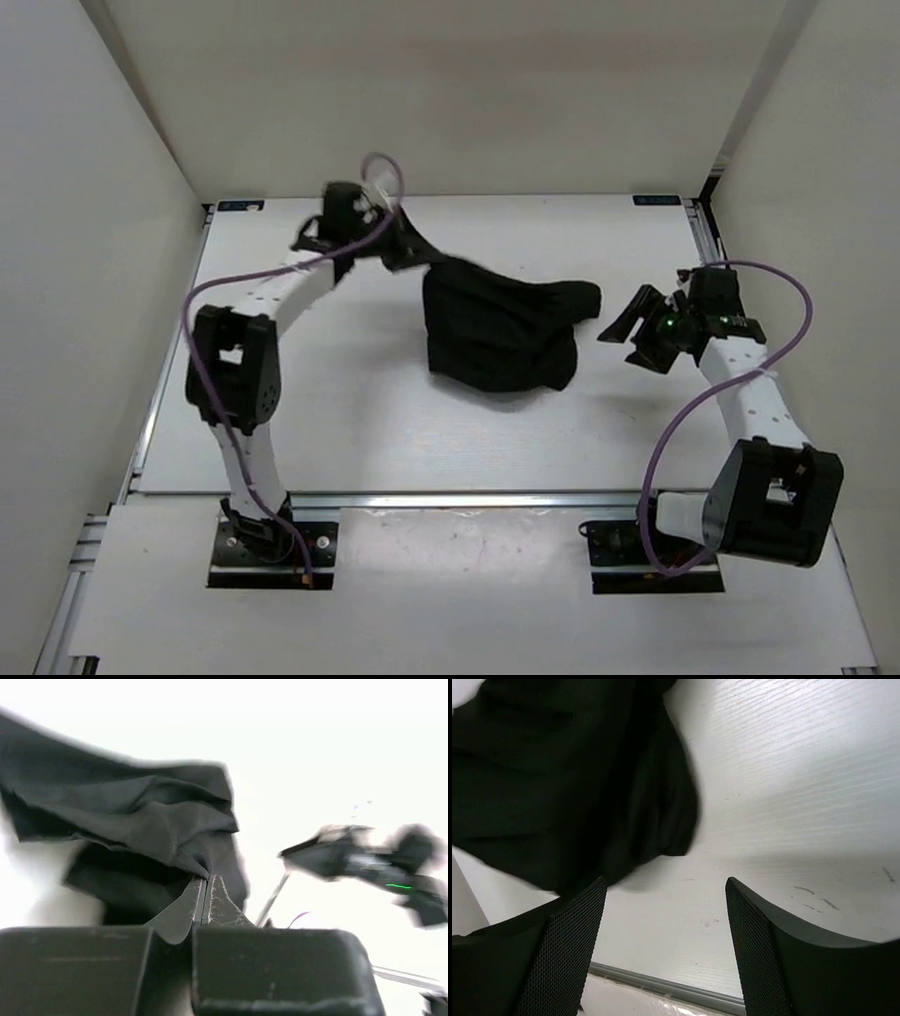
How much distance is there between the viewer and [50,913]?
257mm

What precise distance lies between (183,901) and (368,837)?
16.51 inches

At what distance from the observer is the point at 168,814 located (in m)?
0.26

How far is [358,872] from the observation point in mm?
438

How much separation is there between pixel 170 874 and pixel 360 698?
0.59 meters

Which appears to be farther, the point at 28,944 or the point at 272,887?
the point at 272,887

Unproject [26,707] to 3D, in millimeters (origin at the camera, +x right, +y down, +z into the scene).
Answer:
(-168, -125, 239)

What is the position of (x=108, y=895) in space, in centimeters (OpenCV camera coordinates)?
(-11.1, 4.6, 27.8)

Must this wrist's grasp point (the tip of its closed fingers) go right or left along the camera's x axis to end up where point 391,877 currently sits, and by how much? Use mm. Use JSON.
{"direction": "right", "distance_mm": 282}

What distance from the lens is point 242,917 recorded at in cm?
8.7

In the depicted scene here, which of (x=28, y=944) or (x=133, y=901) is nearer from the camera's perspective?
(x=28, y=944)

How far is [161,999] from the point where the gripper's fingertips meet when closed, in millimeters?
100

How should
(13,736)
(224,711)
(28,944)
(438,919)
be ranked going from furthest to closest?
(224,711) > (438,919) > (13,736) > (28,944)

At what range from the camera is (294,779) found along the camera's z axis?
75.1 centimetres

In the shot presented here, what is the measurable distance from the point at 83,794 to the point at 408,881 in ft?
1.55

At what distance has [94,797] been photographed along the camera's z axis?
0.26m

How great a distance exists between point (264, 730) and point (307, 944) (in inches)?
26.73

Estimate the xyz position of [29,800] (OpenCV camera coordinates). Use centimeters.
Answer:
(-15.3, -4.1, 22.1)

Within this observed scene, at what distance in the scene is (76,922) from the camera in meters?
0.28

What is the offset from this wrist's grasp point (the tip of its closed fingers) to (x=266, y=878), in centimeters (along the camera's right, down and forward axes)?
(13.0, 5.5, 55.9)

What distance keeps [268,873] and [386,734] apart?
0.42 meters

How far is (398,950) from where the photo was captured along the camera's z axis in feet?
2.53

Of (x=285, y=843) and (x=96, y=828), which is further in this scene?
(x=285, y=843)

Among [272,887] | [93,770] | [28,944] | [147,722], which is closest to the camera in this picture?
[28,944]

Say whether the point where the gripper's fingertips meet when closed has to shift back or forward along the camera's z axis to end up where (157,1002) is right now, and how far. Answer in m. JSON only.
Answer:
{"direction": "back", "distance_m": 0.102}

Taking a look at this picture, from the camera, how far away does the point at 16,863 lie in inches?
9.15

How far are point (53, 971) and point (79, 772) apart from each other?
267 millimetres
